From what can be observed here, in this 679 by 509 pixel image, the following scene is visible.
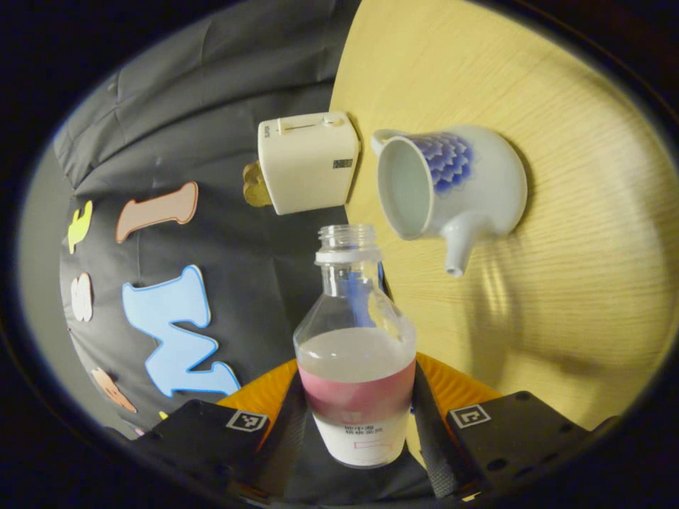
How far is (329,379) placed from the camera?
0.09m

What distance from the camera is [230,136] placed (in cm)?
53.9

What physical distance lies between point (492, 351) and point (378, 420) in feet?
0.46

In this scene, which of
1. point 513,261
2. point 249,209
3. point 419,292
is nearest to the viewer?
point 513,261

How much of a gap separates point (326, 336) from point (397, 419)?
72 mm

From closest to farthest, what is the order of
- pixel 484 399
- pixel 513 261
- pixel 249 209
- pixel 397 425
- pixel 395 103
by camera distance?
pixel 484 399, pixel 397 425, pixel 513 261, pixel 395 103, pixel 249 209

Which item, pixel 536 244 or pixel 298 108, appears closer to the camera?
pixel 536 244

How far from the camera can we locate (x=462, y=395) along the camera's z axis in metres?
0.08

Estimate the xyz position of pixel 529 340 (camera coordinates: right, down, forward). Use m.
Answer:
(0.143, 0.074, 0.114)

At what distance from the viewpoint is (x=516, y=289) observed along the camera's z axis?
12.7 centimetres

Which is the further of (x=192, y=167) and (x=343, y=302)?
(x=192, y=167)

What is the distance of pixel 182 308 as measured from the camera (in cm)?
43.5

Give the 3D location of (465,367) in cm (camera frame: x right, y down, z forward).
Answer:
(14.1, 14.5, 19.7)

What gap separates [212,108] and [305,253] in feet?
2.16

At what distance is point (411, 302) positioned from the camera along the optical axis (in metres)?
0.31

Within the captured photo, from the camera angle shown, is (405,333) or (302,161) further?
(302,161)

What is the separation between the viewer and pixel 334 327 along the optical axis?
9.6cm

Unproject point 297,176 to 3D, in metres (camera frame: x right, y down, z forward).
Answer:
(-0.072, -0.149, 0.356)

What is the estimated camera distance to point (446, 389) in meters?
0.08

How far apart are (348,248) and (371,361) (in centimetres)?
5.9

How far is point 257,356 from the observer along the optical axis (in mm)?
438

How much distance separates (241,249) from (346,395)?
1.543 feet

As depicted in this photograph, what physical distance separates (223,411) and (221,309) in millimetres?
451
